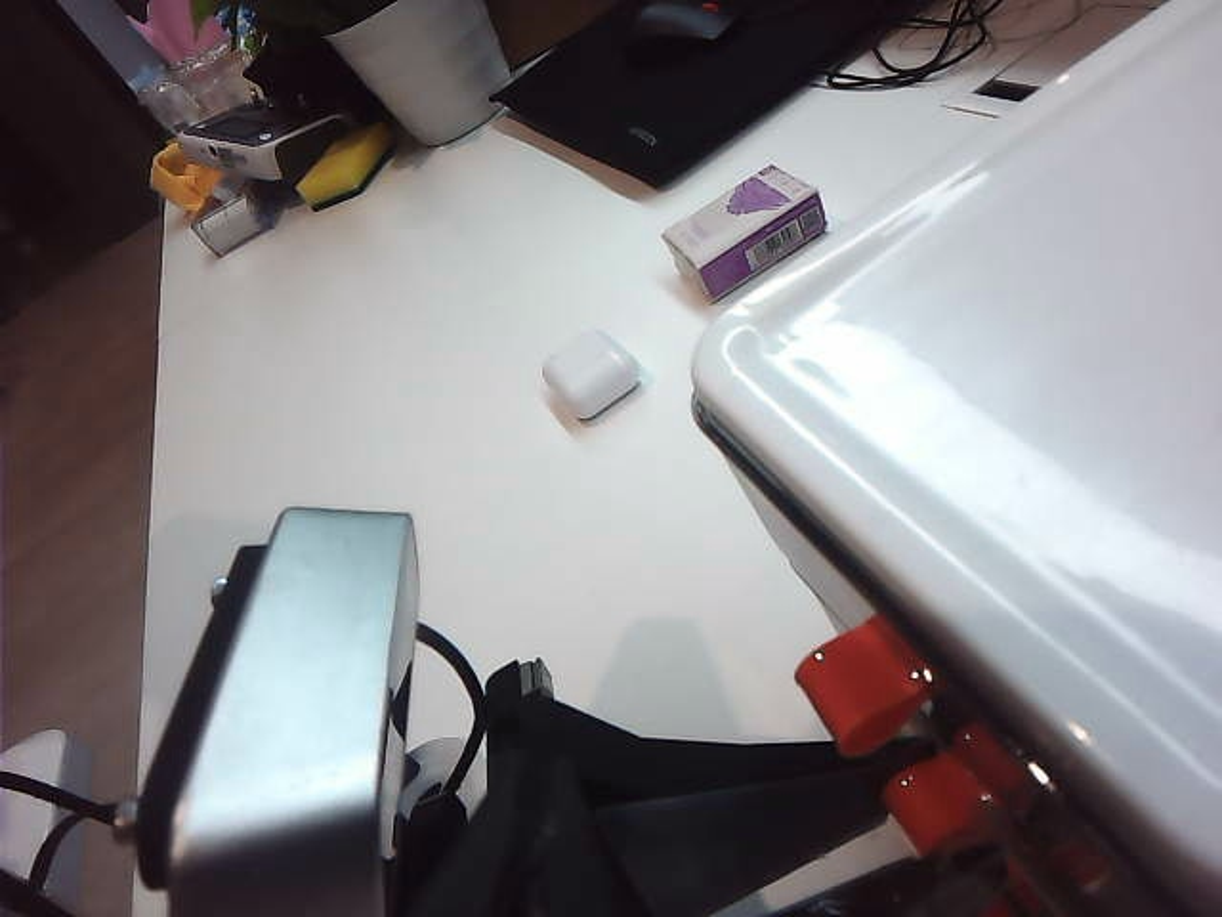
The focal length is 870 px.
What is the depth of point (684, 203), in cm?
55.3
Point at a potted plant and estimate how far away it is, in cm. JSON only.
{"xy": [430, 58], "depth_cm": 80.9}
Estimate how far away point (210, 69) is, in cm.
111.2
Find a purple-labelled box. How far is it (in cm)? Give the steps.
Position in the image: (770, 214)
Endpoints: (682, 270), (815, 187)
Size in pixels = √((815 − 682)² + (270 − 187)²) = 157 px
Physical size ≈ 7.9 cm
Depth = focal length × physical size / size in pixels = 870 × 7.9 / 157 = 43.8 cm
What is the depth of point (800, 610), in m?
0.309
